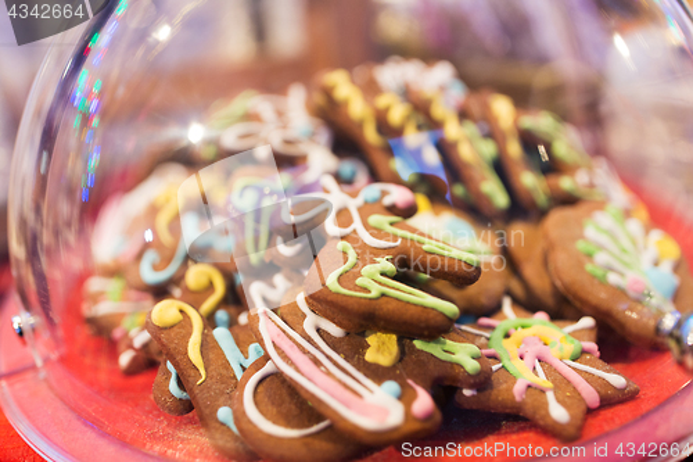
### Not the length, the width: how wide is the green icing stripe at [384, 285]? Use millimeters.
Around 14 millimeters.

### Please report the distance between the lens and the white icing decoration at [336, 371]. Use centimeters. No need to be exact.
Around 18 centimeters.

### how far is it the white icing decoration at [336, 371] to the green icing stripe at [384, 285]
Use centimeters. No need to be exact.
Around 3 centimeters.

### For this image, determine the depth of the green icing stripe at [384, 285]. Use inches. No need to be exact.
Around 7 inches.

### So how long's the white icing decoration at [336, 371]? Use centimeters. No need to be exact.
Around 6 centimeters.

